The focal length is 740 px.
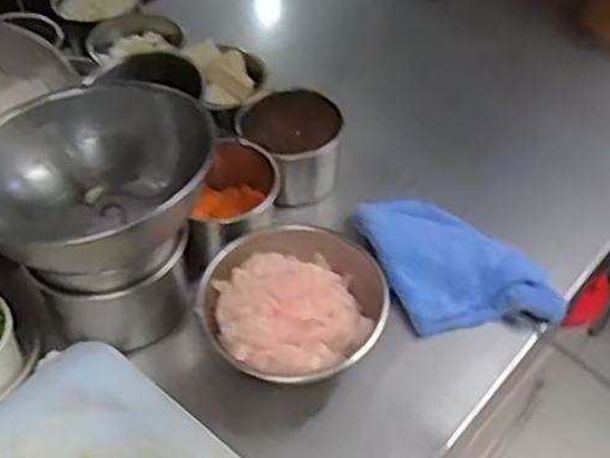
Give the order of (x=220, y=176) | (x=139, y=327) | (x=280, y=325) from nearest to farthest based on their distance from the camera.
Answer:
1. (x=280, y=325)
2. (x=139, y=327)
3. (x=220, y=176)

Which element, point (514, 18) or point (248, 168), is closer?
point (248, 168)

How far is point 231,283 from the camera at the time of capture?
27.39 inches

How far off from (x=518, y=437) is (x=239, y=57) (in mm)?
901

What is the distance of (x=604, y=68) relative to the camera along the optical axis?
1.322 metres

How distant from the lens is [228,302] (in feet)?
2.248

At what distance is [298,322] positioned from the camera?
0.652 meters

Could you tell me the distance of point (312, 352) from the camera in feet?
2.112

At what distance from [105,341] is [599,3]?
919mm

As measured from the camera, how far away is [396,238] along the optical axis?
0.778 metres

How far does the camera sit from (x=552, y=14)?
1277 millimetres

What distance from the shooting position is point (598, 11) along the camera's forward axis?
1193 millimetres

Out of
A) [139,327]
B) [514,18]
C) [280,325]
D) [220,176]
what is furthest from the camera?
[514,18]

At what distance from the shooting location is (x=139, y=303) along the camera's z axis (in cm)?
72.2

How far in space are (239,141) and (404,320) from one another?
25.6cm

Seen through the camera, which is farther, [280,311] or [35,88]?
[35,88]

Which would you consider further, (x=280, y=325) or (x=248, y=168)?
(x=248, y=168)

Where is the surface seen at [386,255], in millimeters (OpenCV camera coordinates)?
(84, 27, 771)

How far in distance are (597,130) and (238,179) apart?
0.934 metres

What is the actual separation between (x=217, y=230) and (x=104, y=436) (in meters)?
0.221

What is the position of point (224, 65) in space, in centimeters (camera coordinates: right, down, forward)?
(-9.4, -19.0, 85.9)

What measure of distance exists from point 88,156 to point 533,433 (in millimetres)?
1042

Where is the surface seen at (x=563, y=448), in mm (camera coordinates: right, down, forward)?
(477, 407, 1391)
